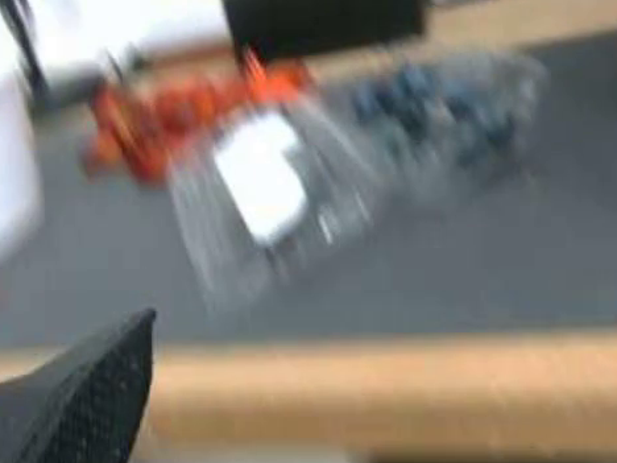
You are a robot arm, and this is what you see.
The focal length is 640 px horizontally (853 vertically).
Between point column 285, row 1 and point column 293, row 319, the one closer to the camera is point column 293, row 319.
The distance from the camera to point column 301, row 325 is 30.4 cm.
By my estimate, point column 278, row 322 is 31.2 cm from the camera.
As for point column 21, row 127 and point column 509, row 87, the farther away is point column 21, row 127.
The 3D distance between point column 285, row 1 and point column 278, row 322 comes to 49.1 cm.
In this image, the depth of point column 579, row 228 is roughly 30.9 cm.
